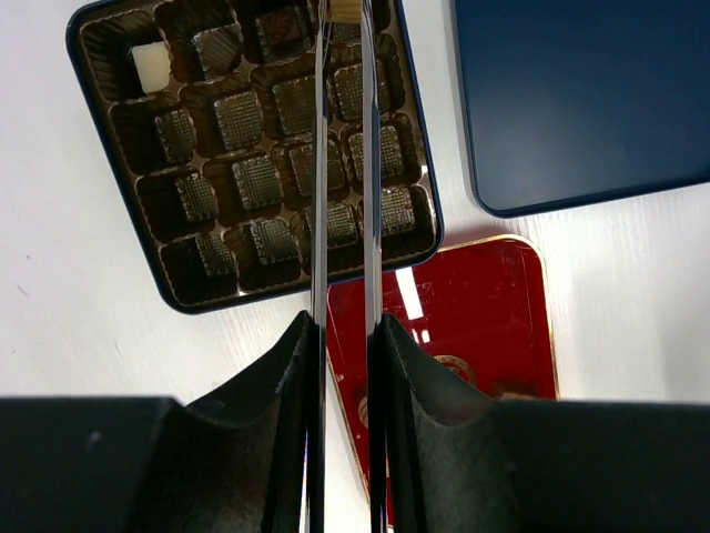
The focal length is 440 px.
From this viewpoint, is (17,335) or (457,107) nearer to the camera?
(457,107)

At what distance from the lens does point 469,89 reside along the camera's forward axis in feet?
0.938

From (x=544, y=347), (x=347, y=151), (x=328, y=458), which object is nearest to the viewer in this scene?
(x=347, y=151)

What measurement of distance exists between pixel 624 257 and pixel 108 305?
39.7 centimetres

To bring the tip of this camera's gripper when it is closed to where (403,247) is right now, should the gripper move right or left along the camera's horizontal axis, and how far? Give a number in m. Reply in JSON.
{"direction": "right", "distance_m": 0.034}

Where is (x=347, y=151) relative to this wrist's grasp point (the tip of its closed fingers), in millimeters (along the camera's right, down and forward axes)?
(-2, -94, 132)

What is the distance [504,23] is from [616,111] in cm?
9.6

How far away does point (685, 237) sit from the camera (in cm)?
31.9

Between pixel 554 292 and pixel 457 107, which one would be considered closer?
pixel 457 107

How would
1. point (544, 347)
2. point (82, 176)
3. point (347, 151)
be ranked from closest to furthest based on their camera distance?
point (347, 151) → point (82, 176) → point (544, 347)

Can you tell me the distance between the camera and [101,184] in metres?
0.311

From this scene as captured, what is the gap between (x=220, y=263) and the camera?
0.322 meters

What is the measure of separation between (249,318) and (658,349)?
12.86 inches

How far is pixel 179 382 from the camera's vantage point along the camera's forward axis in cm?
35.7

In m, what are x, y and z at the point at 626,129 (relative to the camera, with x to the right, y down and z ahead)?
(0.184, -0.095, 0.293)

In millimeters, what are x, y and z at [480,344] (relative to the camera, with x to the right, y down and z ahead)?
(98, 60, 343)

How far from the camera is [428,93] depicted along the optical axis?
29.1cm

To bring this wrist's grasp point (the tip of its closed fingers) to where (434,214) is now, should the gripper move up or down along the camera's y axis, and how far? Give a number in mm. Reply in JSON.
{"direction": "up", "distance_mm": 51}

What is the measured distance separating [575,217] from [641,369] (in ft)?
0.471

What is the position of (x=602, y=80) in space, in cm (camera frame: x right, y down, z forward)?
(16.2, -12.4, 28.3)

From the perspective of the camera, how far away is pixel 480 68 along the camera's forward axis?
28.1 cm

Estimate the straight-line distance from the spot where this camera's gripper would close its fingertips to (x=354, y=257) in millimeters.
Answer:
144

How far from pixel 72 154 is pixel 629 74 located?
1.257 ft

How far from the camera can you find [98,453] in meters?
0.032

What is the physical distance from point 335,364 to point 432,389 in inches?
10.38

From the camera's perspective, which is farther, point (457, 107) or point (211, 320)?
point (211, 320)

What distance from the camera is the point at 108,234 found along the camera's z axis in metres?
0.322
